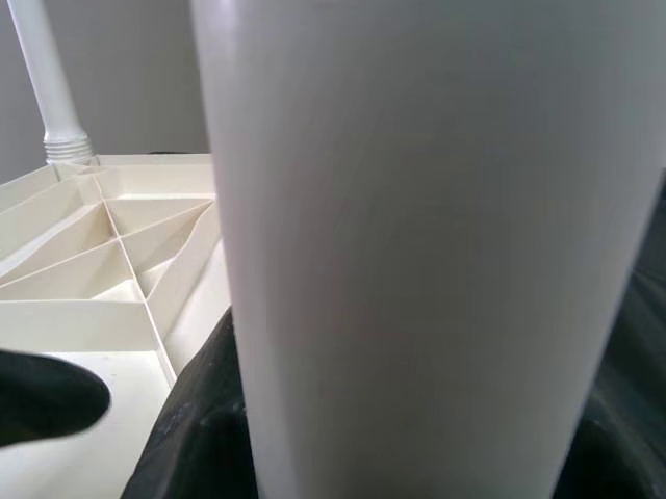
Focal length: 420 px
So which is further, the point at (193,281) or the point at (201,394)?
Farther: the point at (193,281)
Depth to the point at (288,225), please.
The point at (288,225) sits about 5.0 centimetres away.
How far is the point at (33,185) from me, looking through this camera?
I'd estimate 42.9 centimetres.
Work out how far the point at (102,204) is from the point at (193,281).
Estimated: 18.5 centimetres.
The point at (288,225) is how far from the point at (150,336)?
It's about 22.8 centimetres.
